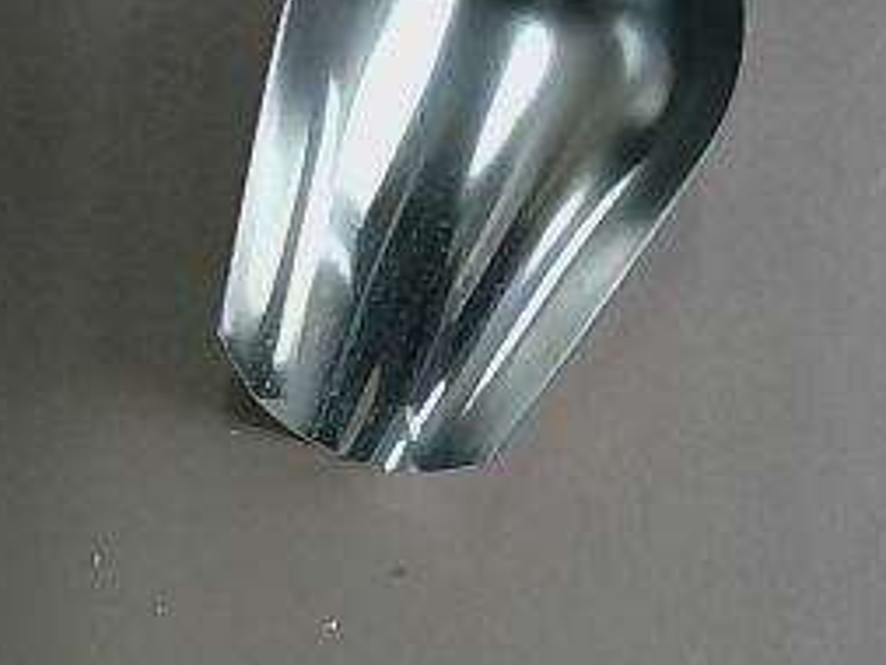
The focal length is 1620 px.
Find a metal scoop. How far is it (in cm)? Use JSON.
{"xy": [467, 145], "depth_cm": 35.8}
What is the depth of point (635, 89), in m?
0.357
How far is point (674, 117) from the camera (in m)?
0.353
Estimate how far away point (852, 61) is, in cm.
38.7
